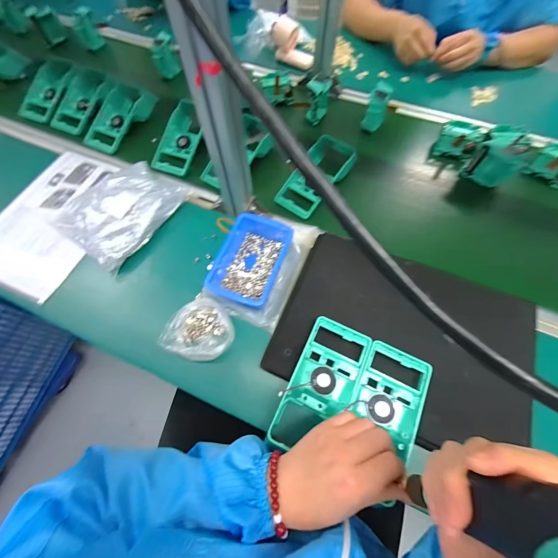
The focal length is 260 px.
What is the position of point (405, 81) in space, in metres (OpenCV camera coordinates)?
(0.336, -0.524, 0.687)

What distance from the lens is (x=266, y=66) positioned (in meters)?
0.740

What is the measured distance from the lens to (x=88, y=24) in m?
0.722

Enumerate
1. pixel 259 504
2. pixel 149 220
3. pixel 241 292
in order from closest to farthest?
1. pixel 259 504
2. pixel 241 292
3. pixel 149 220

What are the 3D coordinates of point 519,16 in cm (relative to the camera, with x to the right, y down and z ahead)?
(62.7, -68.4, 67.6)

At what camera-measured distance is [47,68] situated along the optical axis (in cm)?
65.3

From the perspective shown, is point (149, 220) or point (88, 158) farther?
point (88, 158)

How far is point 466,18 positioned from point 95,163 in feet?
3.345

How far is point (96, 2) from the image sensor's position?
1.000 m

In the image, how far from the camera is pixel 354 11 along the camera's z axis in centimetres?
75.7

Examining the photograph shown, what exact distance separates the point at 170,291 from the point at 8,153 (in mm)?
628

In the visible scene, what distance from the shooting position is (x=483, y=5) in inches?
26.89

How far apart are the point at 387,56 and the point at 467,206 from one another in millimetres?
502

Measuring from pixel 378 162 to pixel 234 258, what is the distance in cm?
47.9

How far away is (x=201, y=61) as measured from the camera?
266 millimetres

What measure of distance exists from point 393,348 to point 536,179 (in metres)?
0.529

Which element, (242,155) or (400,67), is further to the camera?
(400,67)

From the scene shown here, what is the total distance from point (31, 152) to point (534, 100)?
4.836ft

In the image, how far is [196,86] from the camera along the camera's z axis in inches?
11.40

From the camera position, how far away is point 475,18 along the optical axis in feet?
2.295

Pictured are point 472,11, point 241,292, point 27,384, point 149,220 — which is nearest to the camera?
point 241,292

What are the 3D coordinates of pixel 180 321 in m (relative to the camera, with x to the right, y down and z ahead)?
(-0.151, 0.066, 0.400)
